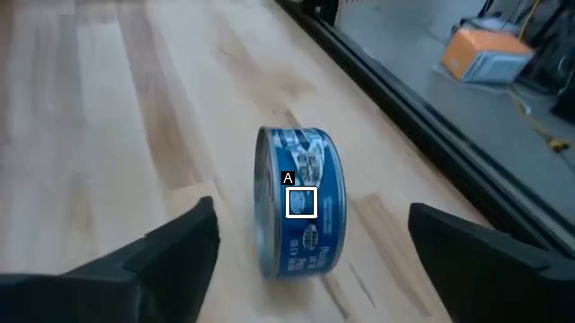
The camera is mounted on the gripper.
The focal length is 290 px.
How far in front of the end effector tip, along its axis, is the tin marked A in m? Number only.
0.020

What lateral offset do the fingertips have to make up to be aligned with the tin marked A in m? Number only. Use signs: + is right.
-0.006

